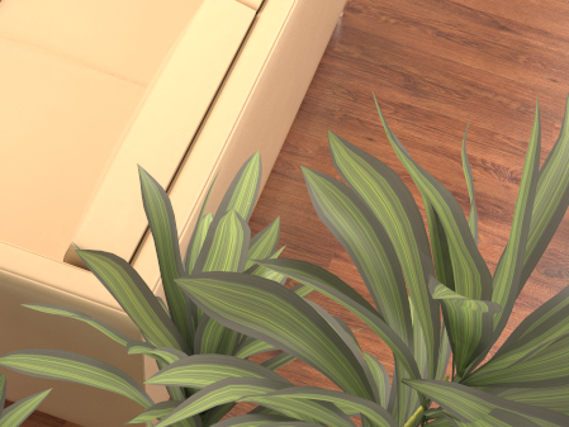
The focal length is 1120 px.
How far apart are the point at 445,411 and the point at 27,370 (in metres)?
0.76

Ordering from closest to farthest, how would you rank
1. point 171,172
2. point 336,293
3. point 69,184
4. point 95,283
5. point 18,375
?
point 336,293 → point 95,283 → point 171,172 → point 18,375 → point 69,184

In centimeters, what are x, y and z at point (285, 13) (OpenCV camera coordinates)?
(0, -49, 275)

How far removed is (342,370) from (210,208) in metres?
1.28

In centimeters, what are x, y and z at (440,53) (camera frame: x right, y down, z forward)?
(53, -55, 382)

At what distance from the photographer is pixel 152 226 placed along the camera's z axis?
162 centimetres

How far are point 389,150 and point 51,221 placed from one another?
1.20 meters

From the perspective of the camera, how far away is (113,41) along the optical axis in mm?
3161

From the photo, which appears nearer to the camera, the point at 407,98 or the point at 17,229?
the point at 17,229

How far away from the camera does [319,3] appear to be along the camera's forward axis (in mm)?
3095

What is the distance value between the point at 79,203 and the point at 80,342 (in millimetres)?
558

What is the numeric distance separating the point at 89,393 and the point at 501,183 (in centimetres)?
156

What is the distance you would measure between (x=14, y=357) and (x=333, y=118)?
2.07 metres

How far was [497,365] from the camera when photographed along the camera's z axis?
1.12 meters

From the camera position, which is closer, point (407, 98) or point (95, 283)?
point (95, 283)

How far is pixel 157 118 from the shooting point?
8.14 ft

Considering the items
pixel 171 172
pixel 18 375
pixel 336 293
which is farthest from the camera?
pixel 18 375

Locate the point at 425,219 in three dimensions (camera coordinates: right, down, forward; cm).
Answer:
(43, 2, 341)

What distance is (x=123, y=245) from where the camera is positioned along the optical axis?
2302 mm

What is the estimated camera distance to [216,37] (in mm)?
2639

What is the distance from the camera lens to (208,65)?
2.59 meters

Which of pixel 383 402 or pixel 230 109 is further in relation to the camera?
pixel 230 109

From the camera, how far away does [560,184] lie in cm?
114
